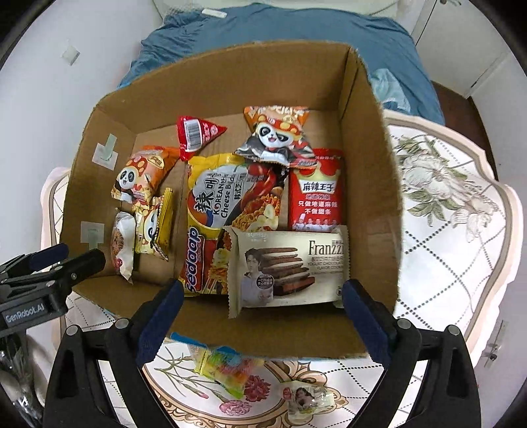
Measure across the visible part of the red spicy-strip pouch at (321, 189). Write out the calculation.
True span ≈ 5.9 cm
Endpoints: (288, 189), (342, 190)
Span in pixels = √((342 − 288)² + (190 − 189)²) = 54 px
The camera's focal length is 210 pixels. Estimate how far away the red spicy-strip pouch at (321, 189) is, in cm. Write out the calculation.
Depth = focal length × true span ÷ span in pixels = 210 × 5.9 ÷ 54 = 22.9 cm
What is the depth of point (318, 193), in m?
0.210
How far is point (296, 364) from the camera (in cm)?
21.2
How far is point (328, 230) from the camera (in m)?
0.203
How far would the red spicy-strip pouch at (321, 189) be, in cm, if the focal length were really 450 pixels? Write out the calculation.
Depth = focal length × true span ÷ span in pixels = 450 × 5.9 ÷ 54 = 49.2 cm
